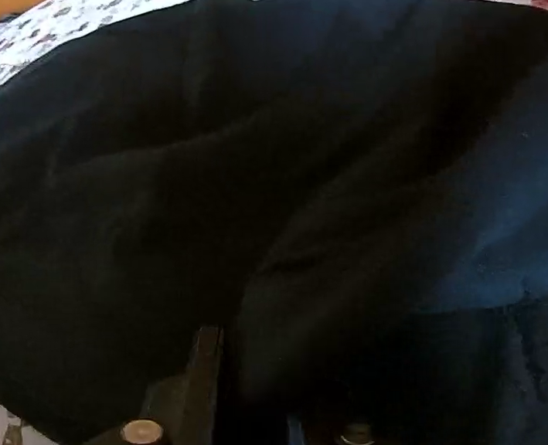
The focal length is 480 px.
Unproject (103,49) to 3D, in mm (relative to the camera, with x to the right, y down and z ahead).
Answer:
(-100, -102, 252)

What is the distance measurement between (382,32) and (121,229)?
0.147 metres

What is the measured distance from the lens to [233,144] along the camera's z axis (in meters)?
0.188

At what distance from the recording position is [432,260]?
0.375ft

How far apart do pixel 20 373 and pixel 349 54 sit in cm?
19.1

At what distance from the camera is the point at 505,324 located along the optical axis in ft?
0.416

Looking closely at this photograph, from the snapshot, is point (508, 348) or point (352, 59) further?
point (352, 59)

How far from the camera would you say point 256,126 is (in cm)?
19.1

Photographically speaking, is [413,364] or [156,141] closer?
[413,364]

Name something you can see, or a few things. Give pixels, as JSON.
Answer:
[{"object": "black pants", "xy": [401, 155]}]

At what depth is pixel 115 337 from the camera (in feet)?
0.496

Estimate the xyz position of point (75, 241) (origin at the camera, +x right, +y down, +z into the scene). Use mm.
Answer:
(-80, 8, 180)

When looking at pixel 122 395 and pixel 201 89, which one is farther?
pixel 201 89

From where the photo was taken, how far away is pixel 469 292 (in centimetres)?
12.6

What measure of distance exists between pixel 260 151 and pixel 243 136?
1.1 centimetres

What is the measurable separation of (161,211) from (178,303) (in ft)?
0.132

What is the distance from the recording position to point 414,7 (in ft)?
0.681

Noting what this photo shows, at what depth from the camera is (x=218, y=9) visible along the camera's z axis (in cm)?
24.7
